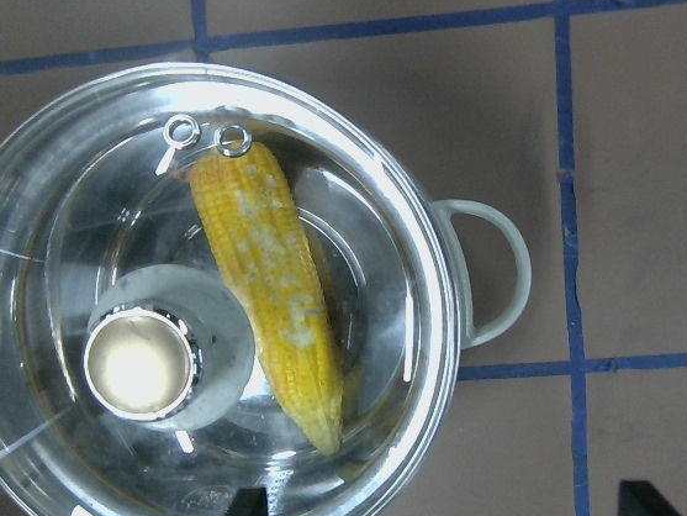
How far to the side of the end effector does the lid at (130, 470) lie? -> 0.158 meters to the left
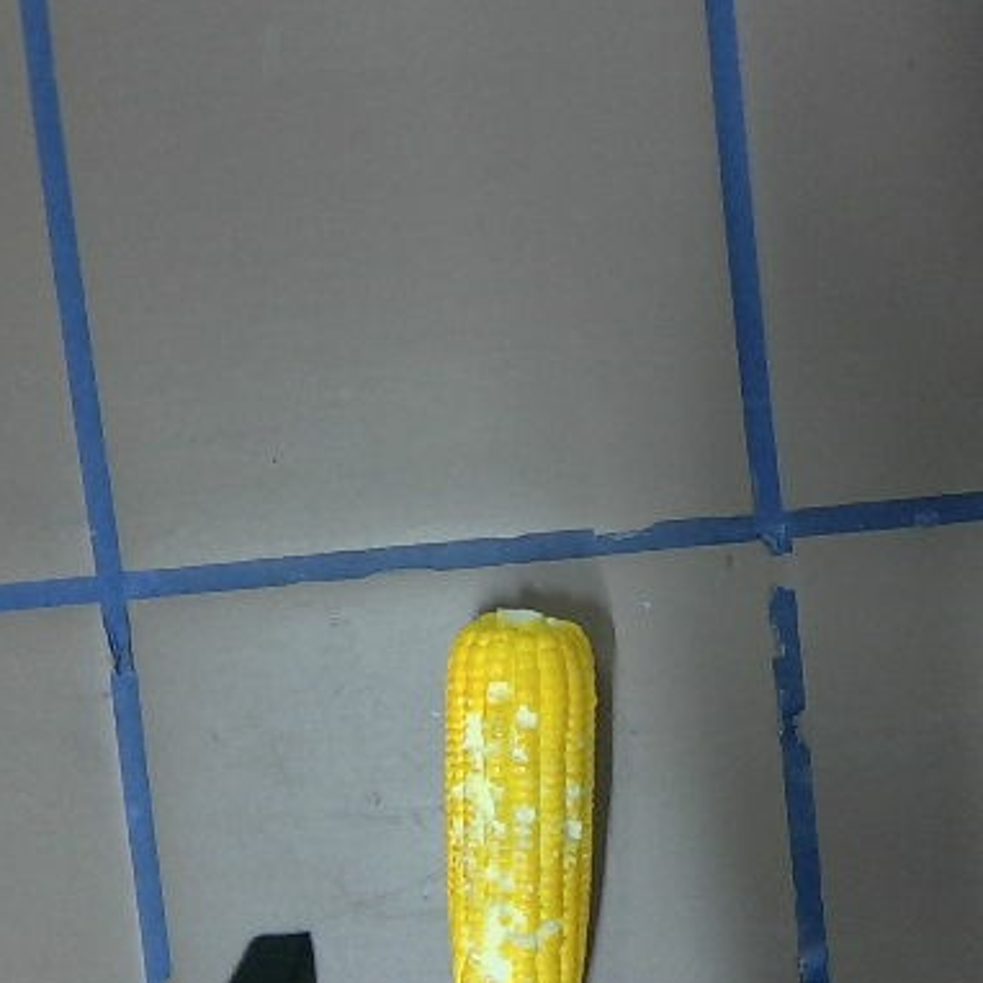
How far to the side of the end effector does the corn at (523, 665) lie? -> 0.030 meters to the left
